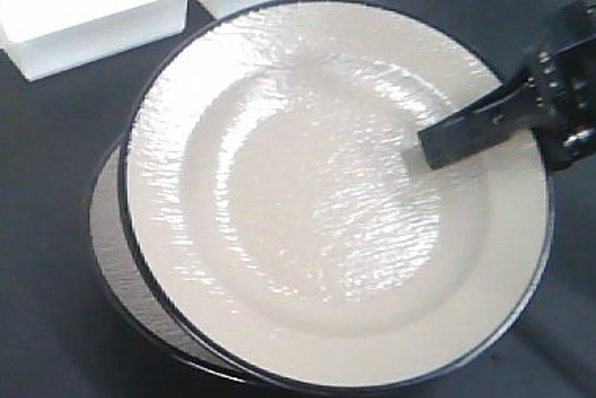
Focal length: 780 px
> I'd like the distance from the camera to the top plate near [298, 236]. Tell me briefly.
Roughly 40.4 centimeters.
> Width of the top plate near [298, 236] please. Tell me briefly.
21.5 centimeters, roughly.
